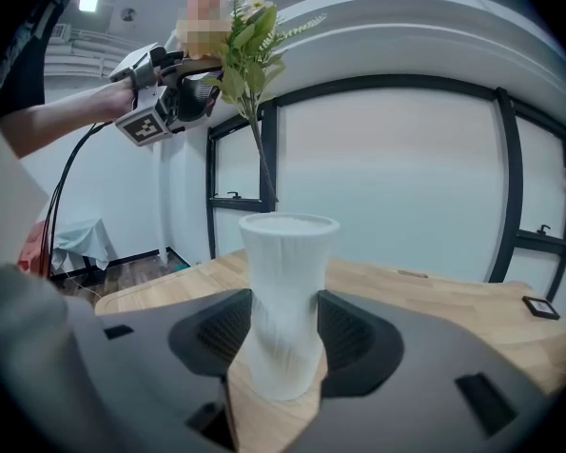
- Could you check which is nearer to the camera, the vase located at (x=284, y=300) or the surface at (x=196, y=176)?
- the vase located at (x=284, y=300)
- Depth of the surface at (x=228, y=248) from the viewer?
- ~1.62m
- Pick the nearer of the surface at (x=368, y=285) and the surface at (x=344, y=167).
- the surface at (x=368, y=285)
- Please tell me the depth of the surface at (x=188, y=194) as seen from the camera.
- ~1.40m
